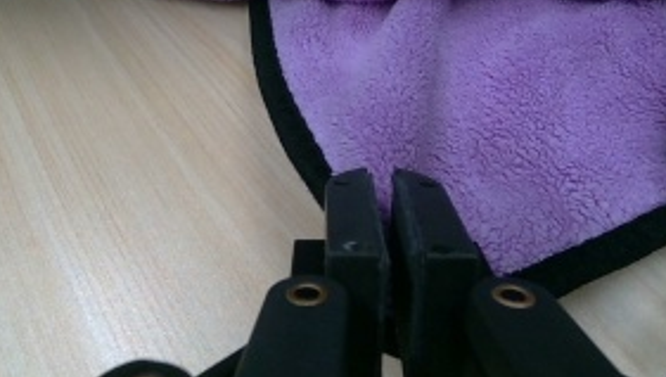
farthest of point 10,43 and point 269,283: Point 10,43
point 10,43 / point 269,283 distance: 15.4 centimetres
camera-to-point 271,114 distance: 16.7 centimetres
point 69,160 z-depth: 17.4 centimetres
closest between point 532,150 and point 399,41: Point 532,150
